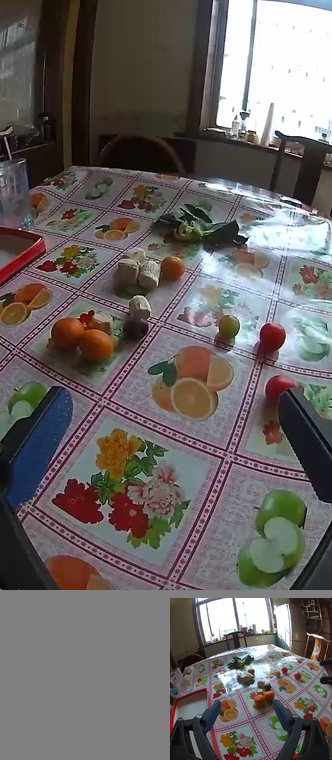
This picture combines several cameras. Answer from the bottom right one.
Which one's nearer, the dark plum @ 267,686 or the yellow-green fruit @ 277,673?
The dark plum.
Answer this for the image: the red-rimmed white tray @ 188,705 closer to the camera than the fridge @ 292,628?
Yes.
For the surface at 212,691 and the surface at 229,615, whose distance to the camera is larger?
The surface at 229,615.
